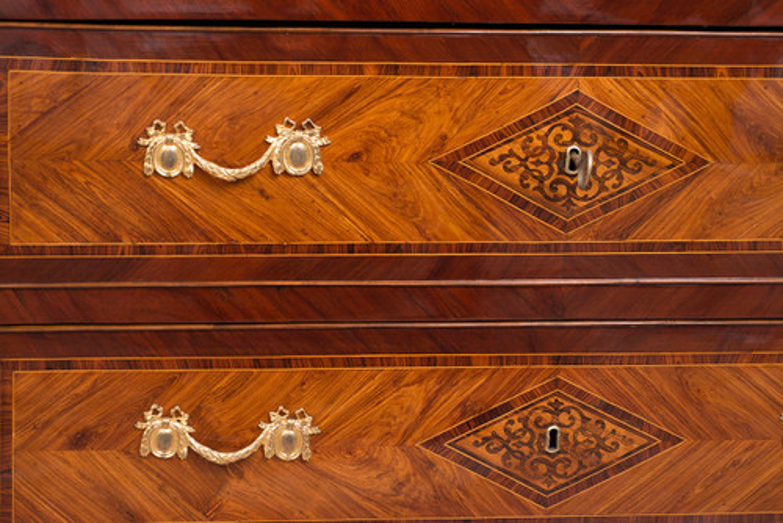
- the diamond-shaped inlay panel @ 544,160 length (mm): 218
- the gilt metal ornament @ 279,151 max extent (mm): 149
